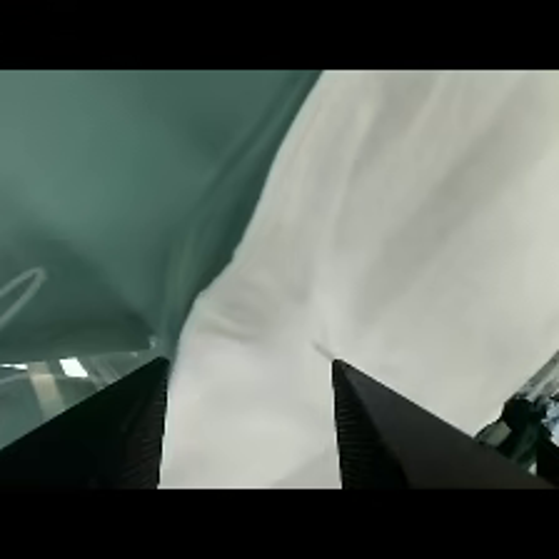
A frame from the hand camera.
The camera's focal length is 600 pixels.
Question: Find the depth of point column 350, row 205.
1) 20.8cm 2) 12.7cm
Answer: 1) 20.8cm

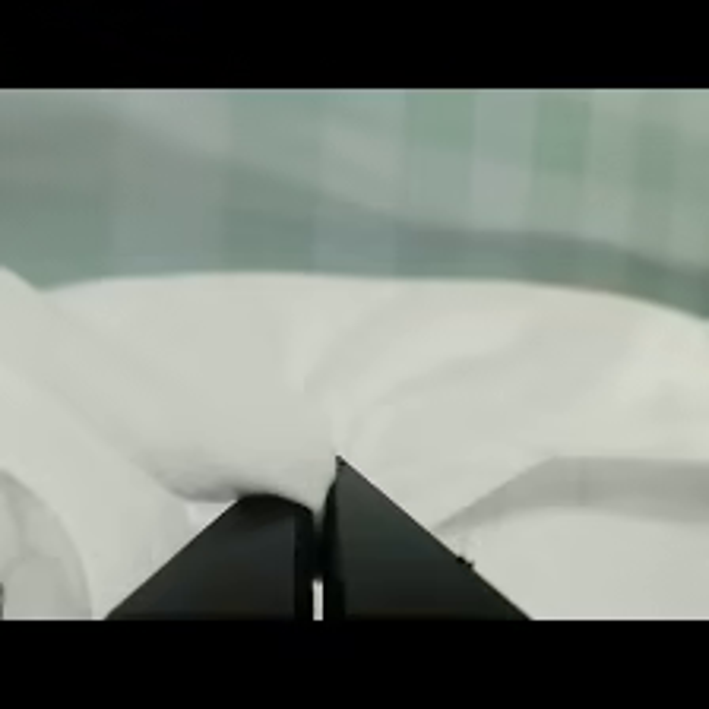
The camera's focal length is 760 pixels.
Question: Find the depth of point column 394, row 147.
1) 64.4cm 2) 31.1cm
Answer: 2) 31.1cm

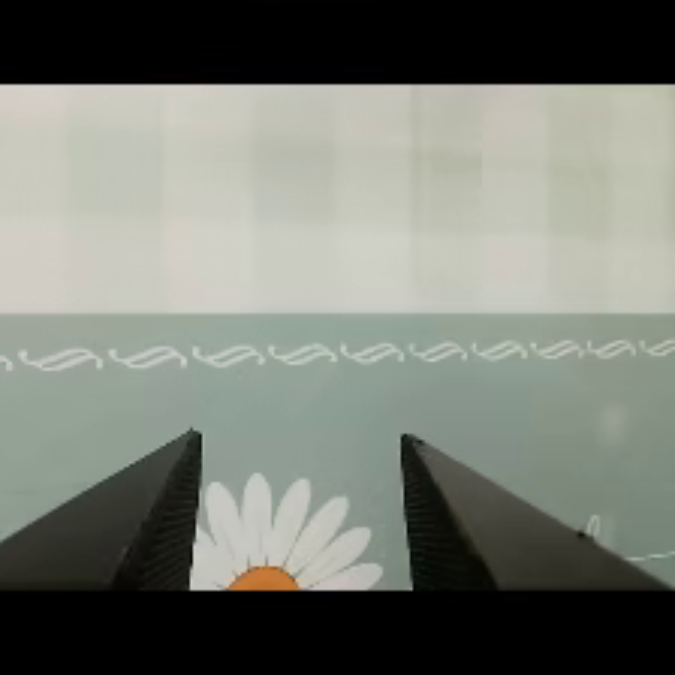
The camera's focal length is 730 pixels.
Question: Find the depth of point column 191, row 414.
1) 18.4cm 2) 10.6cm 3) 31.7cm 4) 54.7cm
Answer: 3) 31.7cm

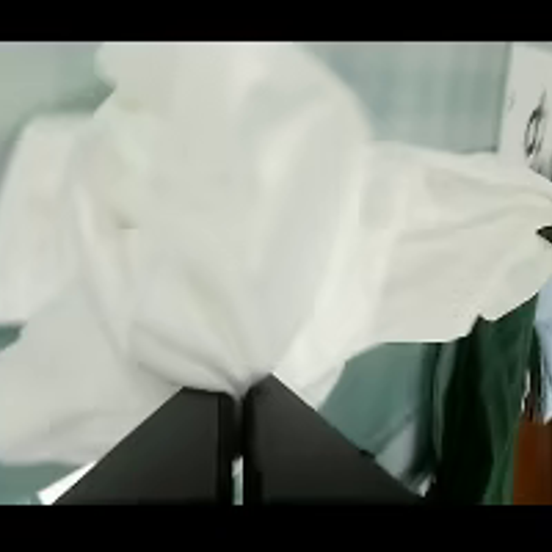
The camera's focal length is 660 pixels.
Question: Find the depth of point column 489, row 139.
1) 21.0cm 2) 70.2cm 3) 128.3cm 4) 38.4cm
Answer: 2) 70.2cm

